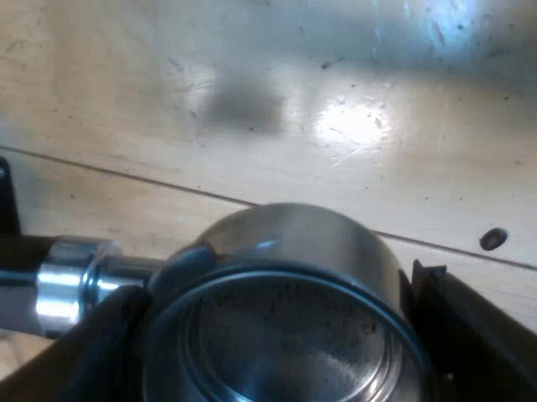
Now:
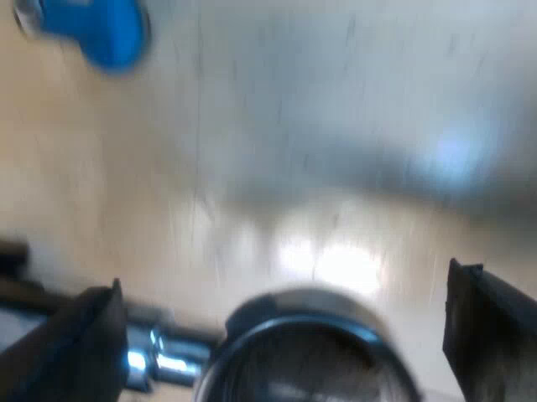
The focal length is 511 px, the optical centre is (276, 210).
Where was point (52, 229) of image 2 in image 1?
[8, 103]
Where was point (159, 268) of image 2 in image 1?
[131, 140]
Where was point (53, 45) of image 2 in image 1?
out of view
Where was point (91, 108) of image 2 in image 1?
out of view
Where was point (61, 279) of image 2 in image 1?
[30, 159]
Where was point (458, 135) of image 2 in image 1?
out of view
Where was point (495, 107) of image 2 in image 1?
out of view
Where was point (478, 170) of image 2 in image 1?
out of view
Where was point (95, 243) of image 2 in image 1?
[57, 116]
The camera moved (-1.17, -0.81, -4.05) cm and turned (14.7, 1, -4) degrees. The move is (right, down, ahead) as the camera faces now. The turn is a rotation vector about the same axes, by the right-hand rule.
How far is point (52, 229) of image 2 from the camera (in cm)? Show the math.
Match in image 1: (8, 103)
Lens distortion: small
Corrected for the turn = (8, 103) rotated by (-14.7, -1, 4) degrees = (7, 217)
Disparity in x = 7 - 52 = -45 px
Pixels from centre = 7 - 276 = -269 px
Depth = (focal length * move right - pixels from centre * move ahead) / disparity = (511 * (-1.17) - (-269) * (-4.05)) / (-45) = (-597.87 - 1089.45) / (-45) = -1687.32 / (-45) = 37.5 cm
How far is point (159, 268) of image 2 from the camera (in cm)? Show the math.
Match in image 1: (131, 140)
Lens distortion: small
Corrected for the turn = (131, 140) rotated by (-14.7, -1, 4) degrees = (123, 261)
Disparity in x = 123 - 159 = -36 px
Pixels from centre = 123 - 276 = -153 px
Depth = (focal length * move right - pixels from centre * move ahead) / disparity = (511 * (-1.17) - (-153) * (-4.05)) / (-36) = (-597.87 - 619.65) / (-36) = -1217.52 / (-36) = 33.8 cm
